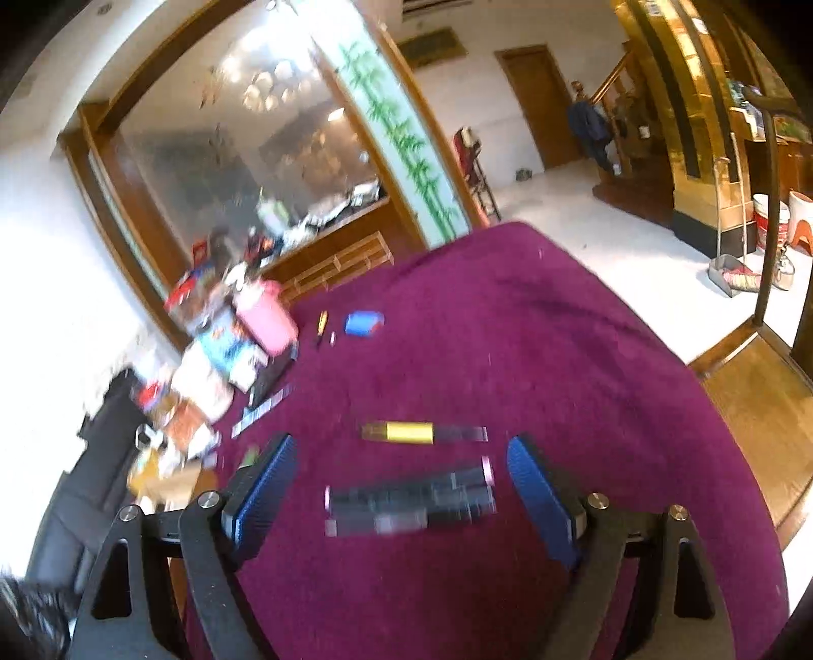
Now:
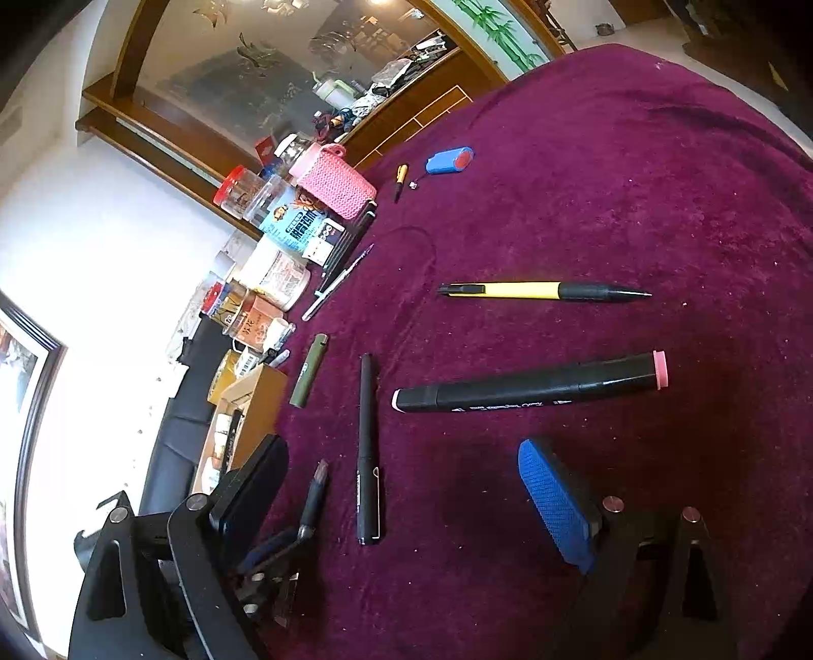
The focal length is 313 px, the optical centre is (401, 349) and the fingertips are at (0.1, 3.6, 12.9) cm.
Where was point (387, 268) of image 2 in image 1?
[309, 408]
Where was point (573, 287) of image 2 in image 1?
[442, 435]
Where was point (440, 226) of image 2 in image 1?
[353, 379]
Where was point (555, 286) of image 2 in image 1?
[431, 433]
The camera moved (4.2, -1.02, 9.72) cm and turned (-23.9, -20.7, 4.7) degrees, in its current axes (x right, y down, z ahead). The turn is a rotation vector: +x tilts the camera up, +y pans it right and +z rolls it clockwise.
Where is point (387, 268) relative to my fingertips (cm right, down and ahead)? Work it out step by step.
Match in image 1: (309, 408)
Lens distortion: too large to triangulate
Depth by eye ≈ 31.1 cm
Right of the camera ≈ -1.4 cm
Down from the camera ≈ -8.3 cm
From the fingertips = (right, down, depth) - fingertips = (-1.4, -8.3, 31.1) - (0.1, 3.6, 12.9) = (-1.5, -11.9, 18.2) cm
Between the fingers? no
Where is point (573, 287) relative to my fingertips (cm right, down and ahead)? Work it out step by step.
Match in image 1: (442, 435)
Lens distortion: too large to triangulate
Depth by eye ≈ 13.6 cm
Right of the camera ≈ 8.5 cm
Down from the camera ≈ -3.1 cm
From the fingertips = (right, down, depth) - fingertips = (8.5, -3.1, 13.6) - (0.1, 3.6, 12.9) = (8.4, -6.7, 0.7) cm
Between the fingers? no
